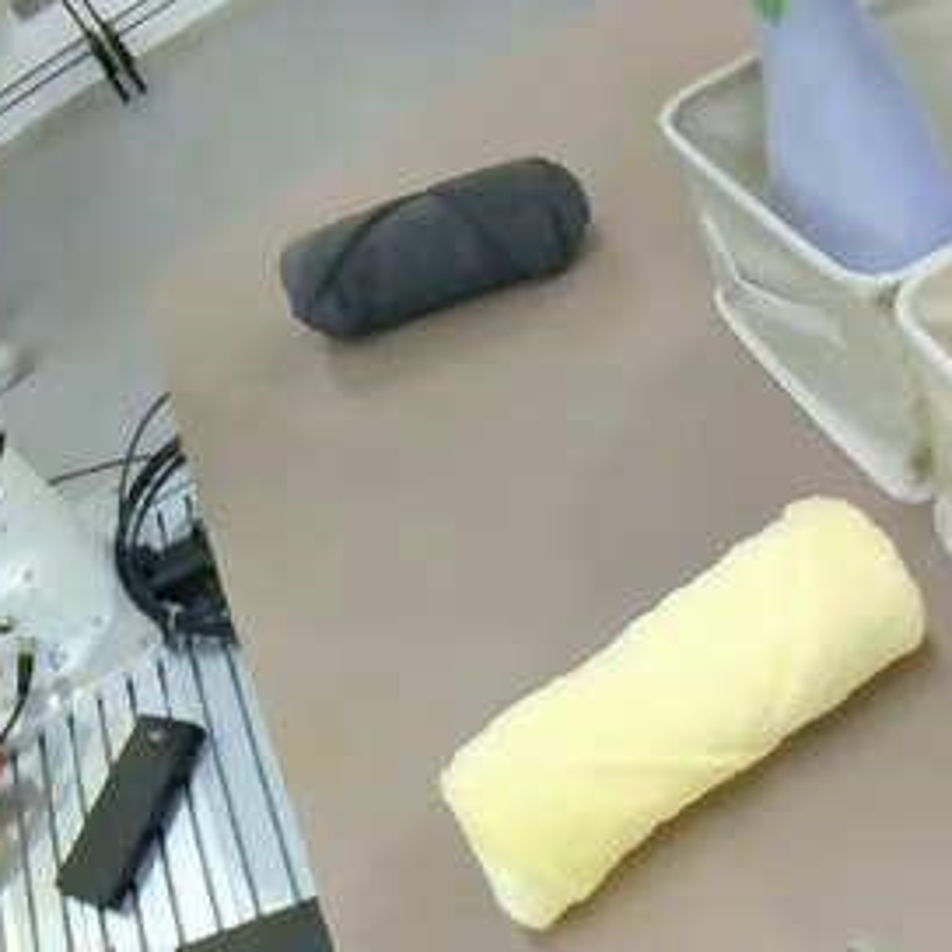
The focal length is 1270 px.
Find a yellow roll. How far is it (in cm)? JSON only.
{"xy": [810, 607], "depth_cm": 51.3}
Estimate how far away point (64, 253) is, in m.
3.288
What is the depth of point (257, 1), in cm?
386.5
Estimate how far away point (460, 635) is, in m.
0.680
